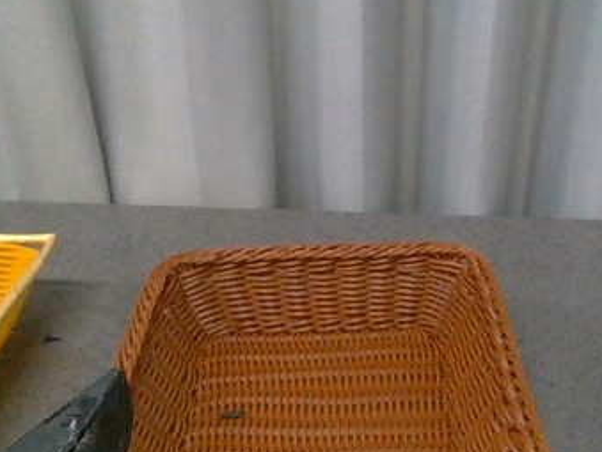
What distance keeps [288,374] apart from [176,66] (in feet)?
1.058

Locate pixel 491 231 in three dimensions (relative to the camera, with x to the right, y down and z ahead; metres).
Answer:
(0.189, 0.005, 0.691)

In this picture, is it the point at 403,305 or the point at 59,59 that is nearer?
the point at 403,305

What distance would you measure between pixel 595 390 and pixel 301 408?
0.209m

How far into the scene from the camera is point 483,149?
0.679 meters

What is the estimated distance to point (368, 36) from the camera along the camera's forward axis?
2.080ft

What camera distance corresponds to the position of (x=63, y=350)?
1.827 ft

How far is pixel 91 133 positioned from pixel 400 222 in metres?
0.323

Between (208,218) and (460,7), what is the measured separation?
31.9 centimetres

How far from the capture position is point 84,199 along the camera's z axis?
76.4 cm

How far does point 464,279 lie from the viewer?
20.11 inches

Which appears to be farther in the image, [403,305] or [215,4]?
[215,4]

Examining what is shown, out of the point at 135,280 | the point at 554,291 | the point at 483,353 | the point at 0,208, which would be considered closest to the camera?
the point at 483,353

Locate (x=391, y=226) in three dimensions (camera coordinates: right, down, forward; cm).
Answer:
(9.2, 0.0, 70.8)

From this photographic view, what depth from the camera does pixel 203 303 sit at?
535 mm

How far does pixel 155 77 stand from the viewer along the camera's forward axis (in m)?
0.680

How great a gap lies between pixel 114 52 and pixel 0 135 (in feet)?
0.483

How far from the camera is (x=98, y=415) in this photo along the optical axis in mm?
91

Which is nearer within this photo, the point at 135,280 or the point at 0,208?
the point at 135,280

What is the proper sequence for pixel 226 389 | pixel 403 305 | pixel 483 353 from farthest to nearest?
1. pixel 403 305
2. pixel 226 389
3. pixel 483 353

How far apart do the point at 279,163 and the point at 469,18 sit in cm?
24.1

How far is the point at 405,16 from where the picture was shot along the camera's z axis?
25.67 inches

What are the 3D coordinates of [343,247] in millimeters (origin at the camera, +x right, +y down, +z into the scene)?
(33, 16, 532)
